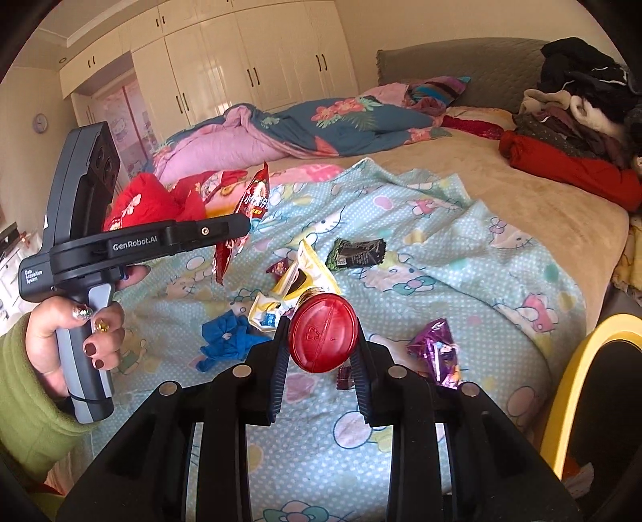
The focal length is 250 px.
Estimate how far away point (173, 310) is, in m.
0.318
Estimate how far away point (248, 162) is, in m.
1.040
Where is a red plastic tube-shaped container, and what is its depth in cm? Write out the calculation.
Position in the image: (324, 327)
Edge pixels: (288, 333), (358, 333)
Size in pixels = 358 − 288 = 70 px
Actual size ≈ 2.7 cm
Depth = focal length × actual size / size in pixels = 250 × 2.7 / 70 = 9.6 cm
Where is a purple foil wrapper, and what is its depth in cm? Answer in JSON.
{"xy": [433, 345], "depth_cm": 17.0}
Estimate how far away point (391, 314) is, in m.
0.239
